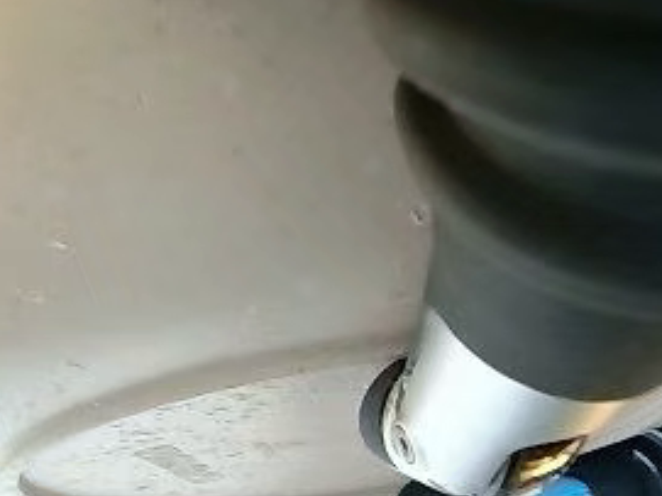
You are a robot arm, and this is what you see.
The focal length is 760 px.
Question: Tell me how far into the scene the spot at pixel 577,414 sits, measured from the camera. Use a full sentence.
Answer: The camera is separated from the spot at pixel 577,414 by 11.9 centimetres.

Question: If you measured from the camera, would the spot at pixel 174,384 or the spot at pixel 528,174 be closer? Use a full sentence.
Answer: When the spot at pixel 174,384 and the spot at pixel 528,174 are compared by distance to the camera, the closer is the spot at pixel 528,174.

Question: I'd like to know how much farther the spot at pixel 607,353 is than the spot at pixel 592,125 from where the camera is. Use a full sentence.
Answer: The depth of the spot at pixel 607,353 exceeds that of the spot at pixel 592,125 by 3.5 centimetres.

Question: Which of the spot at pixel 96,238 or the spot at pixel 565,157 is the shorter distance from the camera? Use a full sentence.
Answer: Of the spot at pixel 96,238 and the spot at pixel 565,157, nearest the camera position is the spot at pixel 565,157.

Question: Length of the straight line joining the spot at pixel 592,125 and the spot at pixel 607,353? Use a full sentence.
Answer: The real-world distance between the spot at pixel 592,125 and the spot at pixel 607,353 is approximately 4.5 centimetres.

